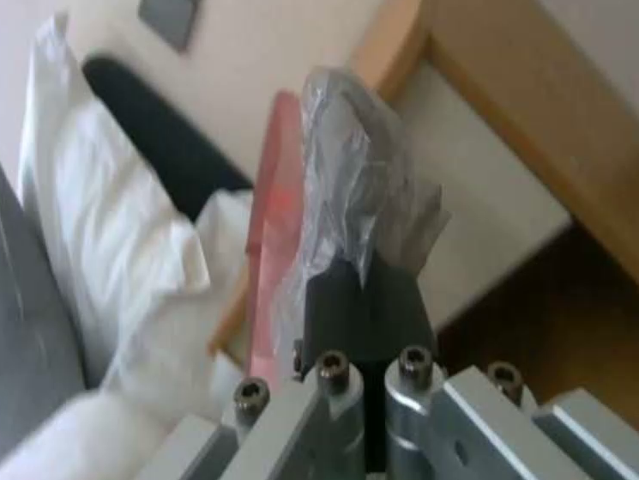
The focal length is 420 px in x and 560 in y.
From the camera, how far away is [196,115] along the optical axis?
0.788 metres

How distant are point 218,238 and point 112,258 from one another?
0.550 feet

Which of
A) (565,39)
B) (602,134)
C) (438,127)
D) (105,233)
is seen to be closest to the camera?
(438,127)

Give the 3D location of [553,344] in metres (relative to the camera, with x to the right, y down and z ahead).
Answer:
(0.308, 0.103, 0.546)

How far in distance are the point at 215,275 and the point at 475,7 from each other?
475 mm

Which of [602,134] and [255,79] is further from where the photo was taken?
[255,79]

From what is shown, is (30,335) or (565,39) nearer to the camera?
(565,39)

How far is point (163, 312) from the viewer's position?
614 millimetres

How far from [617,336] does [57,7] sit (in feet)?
3.127

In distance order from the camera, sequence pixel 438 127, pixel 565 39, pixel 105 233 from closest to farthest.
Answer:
pixel 438 127
pixel 565 39
pixel 105 233

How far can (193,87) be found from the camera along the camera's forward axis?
75.8 centimetres

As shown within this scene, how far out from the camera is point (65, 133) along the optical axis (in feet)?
2.337

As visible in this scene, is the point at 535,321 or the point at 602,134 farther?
the point at 535,321

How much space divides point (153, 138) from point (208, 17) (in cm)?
19.9

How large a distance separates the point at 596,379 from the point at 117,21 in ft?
2.726

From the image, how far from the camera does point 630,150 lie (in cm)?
46.1

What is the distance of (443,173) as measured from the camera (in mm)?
321

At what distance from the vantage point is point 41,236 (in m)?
0.707

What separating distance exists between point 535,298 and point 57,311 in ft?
2.432

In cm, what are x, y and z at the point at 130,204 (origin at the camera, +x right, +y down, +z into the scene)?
(-31.6, -4.5, 70.0)

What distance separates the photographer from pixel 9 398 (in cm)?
57.9

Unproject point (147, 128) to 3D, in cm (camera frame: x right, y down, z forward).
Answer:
(-31.4, -15.4, 76.2)

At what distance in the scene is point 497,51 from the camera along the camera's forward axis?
0.335m
